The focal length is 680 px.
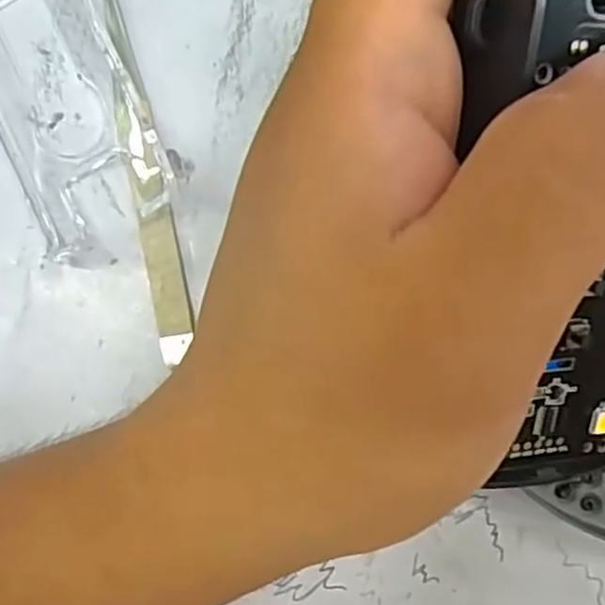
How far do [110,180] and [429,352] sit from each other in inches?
5.47

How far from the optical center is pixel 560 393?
13.7cm

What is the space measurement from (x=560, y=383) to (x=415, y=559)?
8.2 cm

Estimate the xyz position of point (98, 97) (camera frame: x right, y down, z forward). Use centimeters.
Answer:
(-6.3, -6.3, 20.3)

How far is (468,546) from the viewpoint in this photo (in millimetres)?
194

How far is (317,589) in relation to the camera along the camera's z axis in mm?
193

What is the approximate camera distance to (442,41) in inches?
4.47

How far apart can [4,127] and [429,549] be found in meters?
0.178

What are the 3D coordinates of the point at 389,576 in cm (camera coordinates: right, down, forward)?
(2.3, 7.8, 19.4)

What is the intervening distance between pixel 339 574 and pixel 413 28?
147mm

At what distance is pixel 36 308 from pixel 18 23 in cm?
9.0

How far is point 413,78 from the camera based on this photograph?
0.108 metres

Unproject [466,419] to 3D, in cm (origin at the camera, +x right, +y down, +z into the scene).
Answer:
(2.2, 1.7, 9.8)

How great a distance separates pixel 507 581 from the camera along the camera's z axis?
0.635 ft

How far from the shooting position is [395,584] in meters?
0.194

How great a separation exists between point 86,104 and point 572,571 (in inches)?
7.65

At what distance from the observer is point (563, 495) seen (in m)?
0.185

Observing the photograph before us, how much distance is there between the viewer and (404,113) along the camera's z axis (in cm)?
10.5
